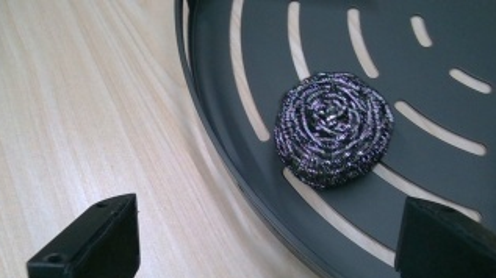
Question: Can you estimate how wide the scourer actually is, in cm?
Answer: 6

